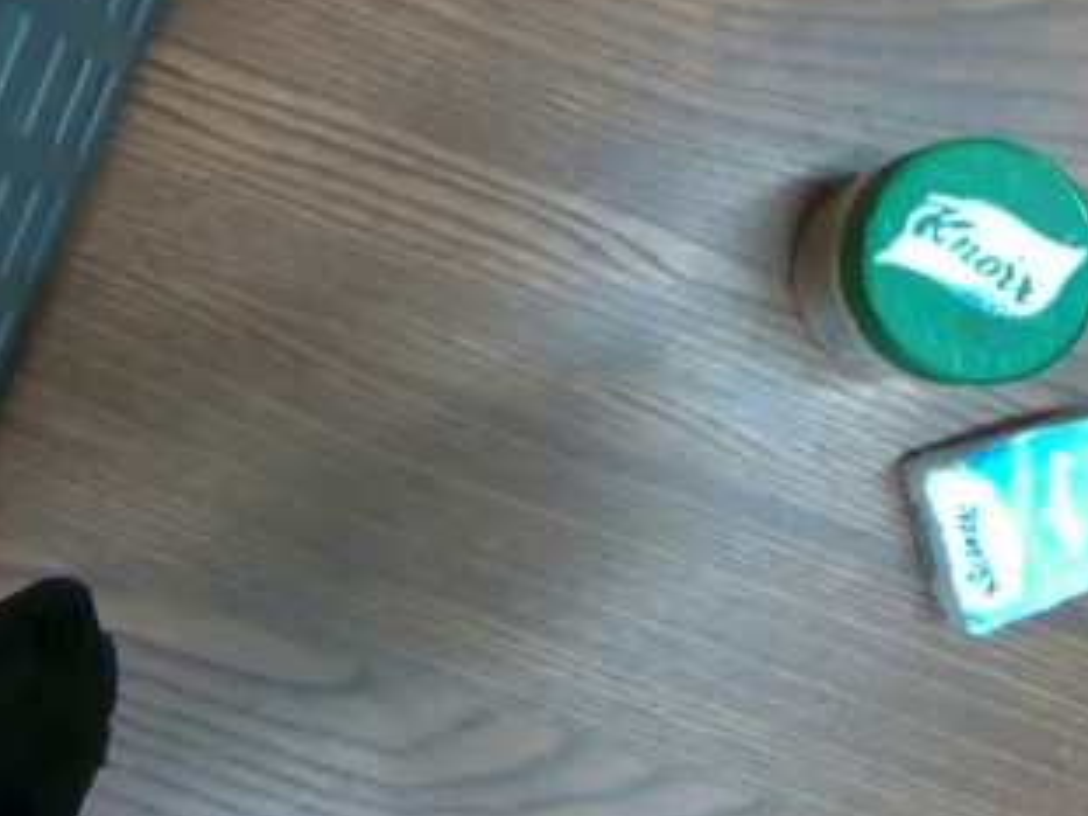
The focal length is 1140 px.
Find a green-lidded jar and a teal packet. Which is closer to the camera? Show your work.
Green-lidded jar: at (949, 271), depth: about 29.4 cm
Teal packet: at (1044, 516), depth: about 35.0 cm
Depths: 29.4 < 35.0
Closer: green-lidded jar
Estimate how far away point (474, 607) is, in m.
0.360
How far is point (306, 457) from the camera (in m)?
0.358
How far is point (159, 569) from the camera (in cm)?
35.2
